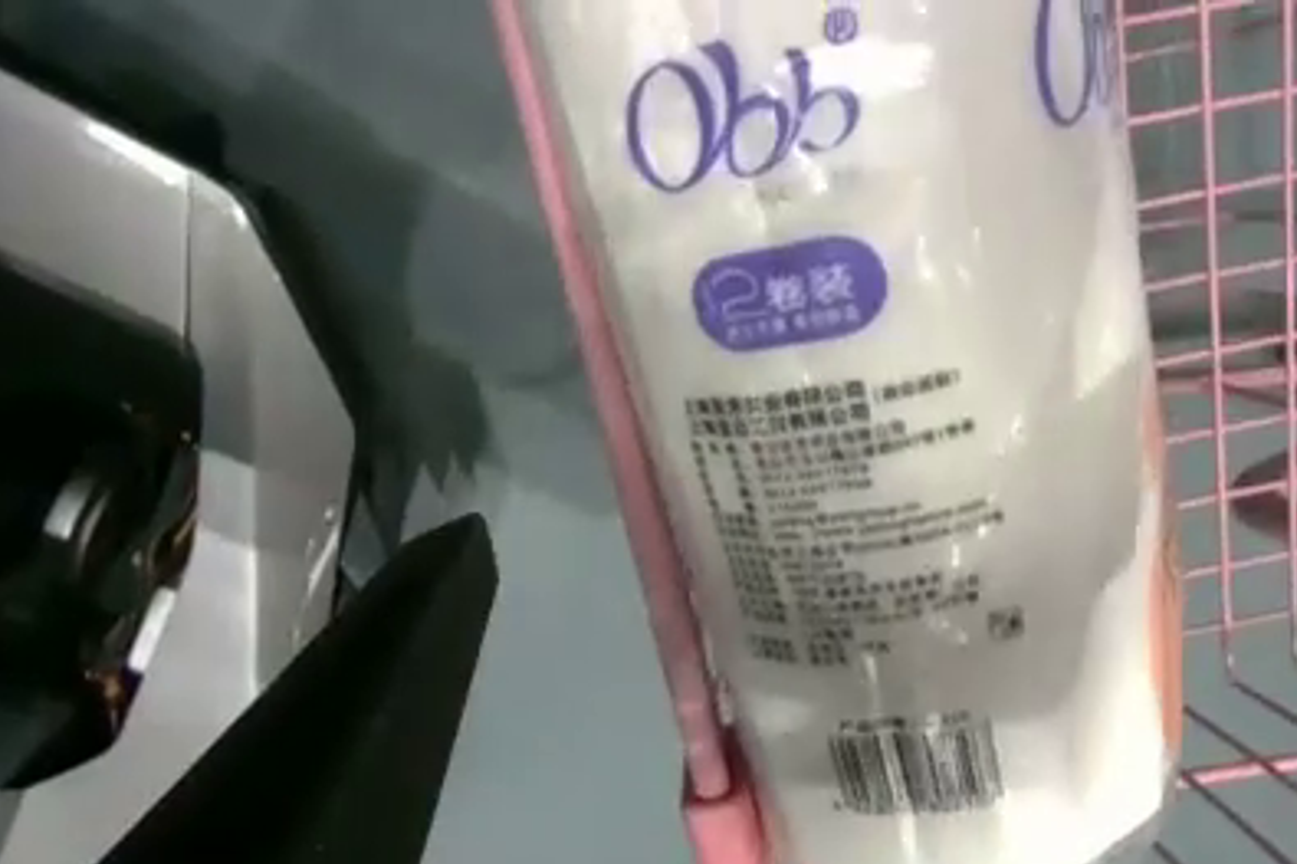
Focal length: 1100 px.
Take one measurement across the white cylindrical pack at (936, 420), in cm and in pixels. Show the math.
Actual size ≈ 7.9 cm
Edge pixels: (653, 468), (1155, 384)
Size in the image = √((1155 − 653)² + (468 − 384)²) = 509 px
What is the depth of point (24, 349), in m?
0.608
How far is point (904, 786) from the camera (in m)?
0.174
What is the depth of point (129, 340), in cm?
61.6
